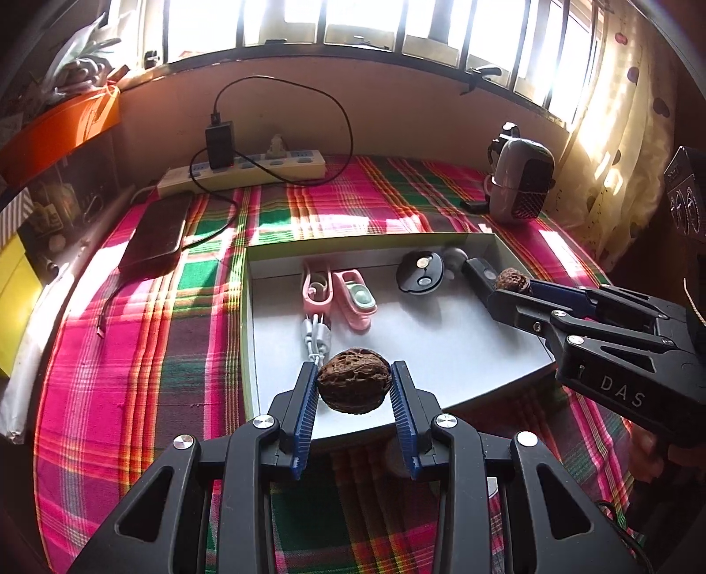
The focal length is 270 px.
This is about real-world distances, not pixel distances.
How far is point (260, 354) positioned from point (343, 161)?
15.06 inches

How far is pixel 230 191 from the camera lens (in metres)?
0.33

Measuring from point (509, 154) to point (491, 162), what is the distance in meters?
0.09

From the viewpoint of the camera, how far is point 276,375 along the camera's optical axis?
16.3 cm

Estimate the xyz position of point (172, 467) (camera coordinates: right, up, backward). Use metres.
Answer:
(-0.050, -0.046, -0.052)

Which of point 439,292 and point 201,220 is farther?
point 201,220

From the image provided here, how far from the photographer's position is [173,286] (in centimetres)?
20.3

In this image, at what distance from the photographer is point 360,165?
429 mm

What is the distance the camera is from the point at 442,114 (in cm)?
42.5

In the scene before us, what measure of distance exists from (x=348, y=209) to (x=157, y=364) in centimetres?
26.0

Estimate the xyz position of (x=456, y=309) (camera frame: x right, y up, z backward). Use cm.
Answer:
(8.7, -0.8, -21.8)

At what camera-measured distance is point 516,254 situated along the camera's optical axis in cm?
29.7

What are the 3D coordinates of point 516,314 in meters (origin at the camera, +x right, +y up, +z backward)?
(0.085, -0.007, -0.123)

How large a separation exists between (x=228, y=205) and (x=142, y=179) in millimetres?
280

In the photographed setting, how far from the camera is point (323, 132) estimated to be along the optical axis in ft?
1.39

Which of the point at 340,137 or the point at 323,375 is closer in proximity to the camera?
the point at 323,375

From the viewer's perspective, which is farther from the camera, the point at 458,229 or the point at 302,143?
the point at 302,143

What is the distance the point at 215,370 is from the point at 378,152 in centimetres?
48.1

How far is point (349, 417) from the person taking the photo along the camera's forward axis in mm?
150

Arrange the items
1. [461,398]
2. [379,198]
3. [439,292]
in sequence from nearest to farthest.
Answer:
[461,398] < [439,292] < [379,198]

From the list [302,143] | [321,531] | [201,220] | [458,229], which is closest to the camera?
[321,531]

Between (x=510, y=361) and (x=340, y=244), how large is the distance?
166mm

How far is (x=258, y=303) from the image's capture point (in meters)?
0.20
